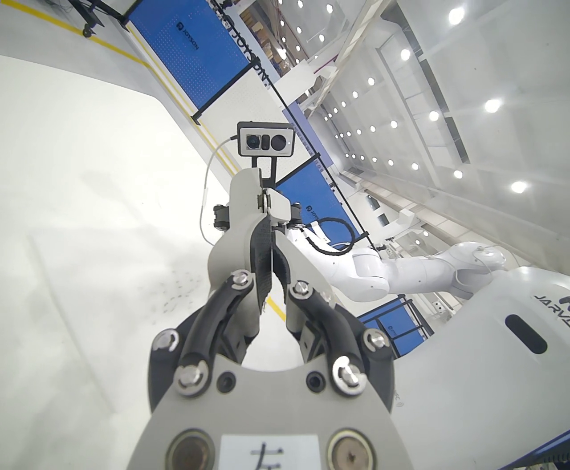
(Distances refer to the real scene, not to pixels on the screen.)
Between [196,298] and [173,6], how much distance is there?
3672 mm

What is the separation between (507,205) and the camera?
11.983 ft

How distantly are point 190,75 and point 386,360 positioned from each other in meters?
3.55

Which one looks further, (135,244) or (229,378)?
(135,244)

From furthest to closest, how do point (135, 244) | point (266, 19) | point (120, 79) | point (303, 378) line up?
point (266, 19) → point (120, 79) → point (135, 244) → point (303, 378)

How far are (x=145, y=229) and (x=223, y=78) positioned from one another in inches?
121.84

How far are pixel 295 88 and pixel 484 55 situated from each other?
127.31 inches

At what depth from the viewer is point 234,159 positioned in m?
3.12

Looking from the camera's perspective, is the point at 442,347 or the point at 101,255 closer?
the point at 101,255

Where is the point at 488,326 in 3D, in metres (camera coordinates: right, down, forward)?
(0.356, 0.155, 0.331)

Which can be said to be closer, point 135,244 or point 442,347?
point 135,244

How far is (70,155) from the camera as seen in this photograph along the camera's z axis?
0.918ft

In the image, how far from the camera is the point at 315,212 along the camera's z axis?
329.6 cm

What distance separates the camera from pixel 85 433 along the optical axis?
0.16 metres

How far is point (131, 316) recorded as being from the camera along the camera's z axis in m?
0.25

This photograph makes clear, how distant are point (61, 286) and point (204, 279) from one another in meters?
0.22

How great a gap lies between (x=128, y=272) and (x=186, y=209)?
220mm

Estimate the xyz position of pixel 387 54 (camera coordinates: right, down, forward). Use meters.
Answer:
(2.180, -3.565, 3.961)

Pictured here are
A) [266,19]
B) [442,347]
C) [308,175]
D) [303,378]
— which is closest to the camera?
[303,378]

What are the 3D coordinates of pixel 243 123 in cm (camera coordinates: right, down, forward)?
(-3.8, -12.7, 23.9)

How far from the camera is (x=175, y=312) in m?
0.31

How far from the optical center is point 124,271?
0.27 m

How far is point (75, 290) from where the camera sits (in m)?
0.21
